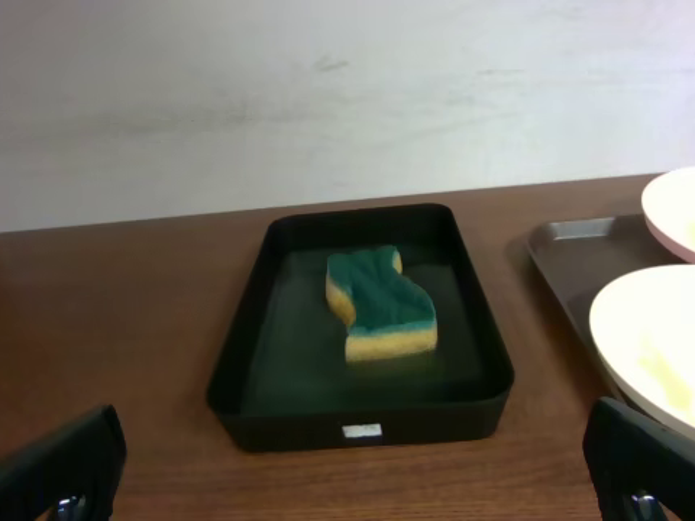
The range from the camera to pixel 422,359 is 35 centimetres.
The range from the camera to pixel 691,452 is 7 centimetres.
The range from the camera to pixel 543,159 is 60 centimetres.
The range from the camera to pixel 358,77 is 55 centimetres.
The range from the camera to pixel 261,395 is 34 centimetres.
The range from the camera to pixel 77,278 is 52 centimetres.
